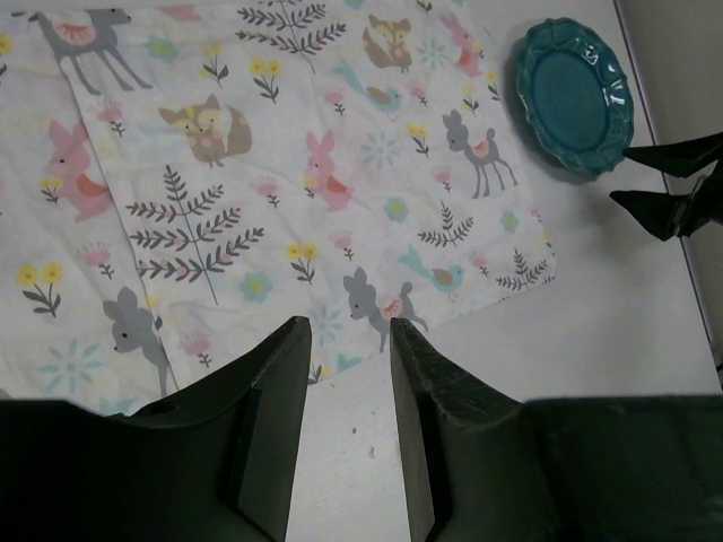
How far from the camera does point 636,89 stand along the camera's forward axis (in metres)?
0.649

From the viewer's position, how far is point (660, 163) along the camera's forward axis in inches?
18.84

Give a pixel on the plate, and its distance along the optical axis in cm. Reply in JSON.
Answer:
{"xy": [572, 90], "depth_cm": 56.7}

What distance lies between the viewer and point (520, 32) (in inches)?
21.57

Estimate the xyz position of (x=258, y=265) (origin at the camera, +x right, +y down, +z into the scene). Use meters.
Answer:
(-0.091, -0.010, 0.379)

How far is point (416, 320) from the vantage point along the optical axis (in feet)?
1.445

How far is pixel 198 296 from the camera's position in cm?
35.6

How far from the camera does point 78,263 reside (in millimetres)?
324

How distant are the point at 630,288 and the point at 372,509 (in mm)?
443

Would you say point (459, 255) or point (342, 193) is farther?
point (459, 255)

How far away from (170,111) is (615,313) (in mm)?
558

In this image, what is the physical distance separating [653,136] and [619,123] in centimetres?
11.9

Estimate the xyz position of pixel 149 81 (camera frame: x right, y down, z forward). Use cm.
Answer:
(-17.5, -15.9, 35.7)

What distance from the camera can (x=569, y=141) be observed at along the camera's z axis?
55.2 cm

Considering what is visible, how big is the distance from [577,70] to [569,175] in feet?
0.470

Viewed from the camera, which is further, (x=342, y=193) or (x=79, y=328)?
(x=342, y=193)

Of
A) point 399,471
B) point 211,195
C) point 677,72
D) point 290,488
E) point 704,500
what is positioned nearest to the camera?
point 704,500

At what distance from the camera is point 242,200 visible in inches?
14.88
